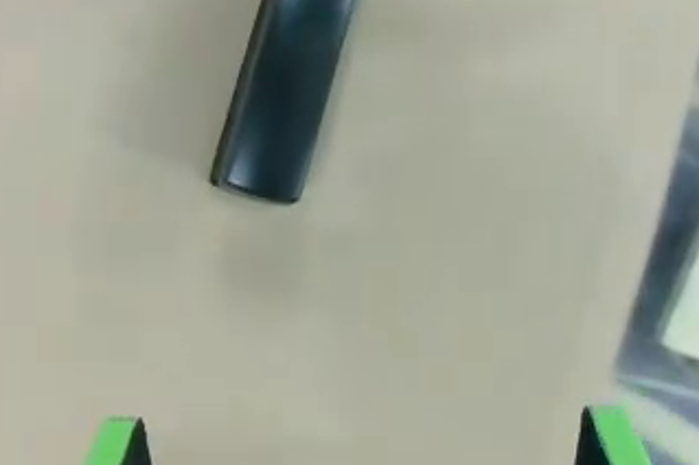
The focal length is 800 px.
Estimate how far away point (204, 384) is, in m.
0.331
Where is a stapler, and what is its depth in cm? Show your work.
Pixel: (292, 49)
Opposite edges: (251, 36), (337, 62)
Span in pixels = √((337 - 251)² + (62 - 36)²) = 90 px
True span ≈ 3.1 cm
Distance from the camera = focal length × true span / span in pixels = 800 × 3.1 / 90 = 27.6 cm
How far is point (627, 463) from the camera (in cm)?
11.6
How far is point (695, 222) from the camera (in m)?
1.201
